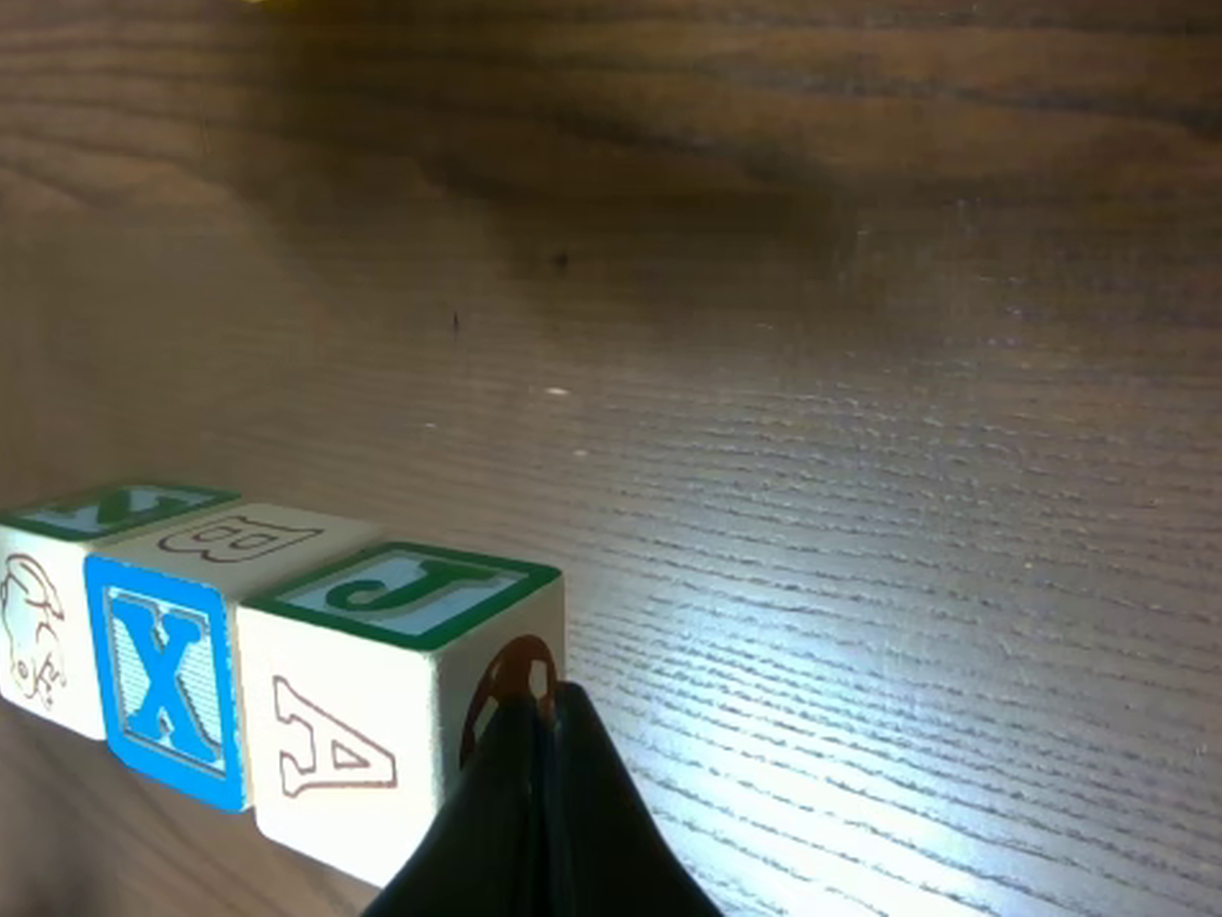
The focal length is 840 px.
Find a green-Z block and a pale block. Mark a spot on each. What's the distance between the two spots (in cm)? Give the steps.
Green-Z block: at (406, 594), depth ≈ 9.9 cm
Pale block: at (34, 540), depth ≈ 11.7 cm
Difference in the image plane ≈ 5.6 cm
Depth difference = 11.7 − 9.9 = 1.8 cm
Total distance = √(difference in the image plane² + depth difference²) = √(5.6² + 1.8²) = 5.9 cm
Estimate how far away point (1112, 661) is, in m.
0.167
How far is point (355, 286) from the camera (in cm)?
25.7
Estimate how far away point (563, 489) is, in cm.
22.7
